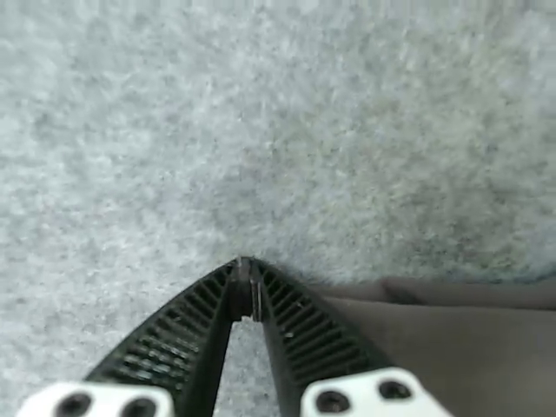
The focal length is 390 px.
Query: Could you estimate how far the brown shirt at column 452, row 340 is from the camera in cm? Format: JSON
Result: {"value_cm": 12.4}
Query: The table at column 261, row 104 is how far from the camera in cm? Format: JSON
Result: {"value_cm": 10.7}
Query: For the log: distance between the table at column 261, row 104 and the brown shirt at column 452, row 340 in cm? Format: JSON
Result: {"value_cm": 9.3}
